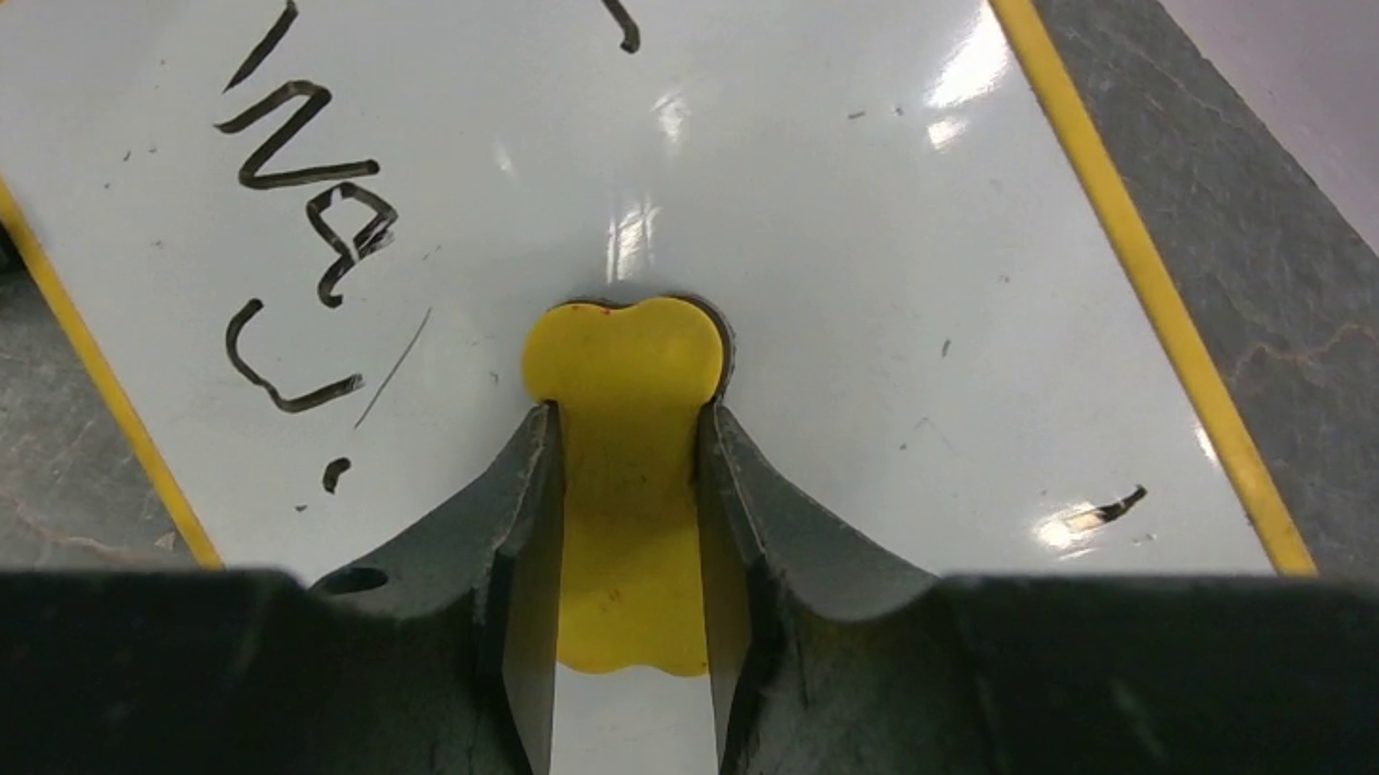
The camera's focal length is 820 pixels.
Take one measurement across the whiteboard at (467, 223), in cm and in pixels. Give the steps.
True size ~ 23.0 cm
Endpoints: (11, 227), (1096, 219)
Size in the image = sqrt((1096 - 11)**2 + (227 - 219)**2) = 1085 px
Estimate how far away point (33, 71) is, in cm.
18.1
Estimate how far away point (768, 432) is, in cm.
15.9
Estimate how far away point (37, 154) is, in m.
0.185
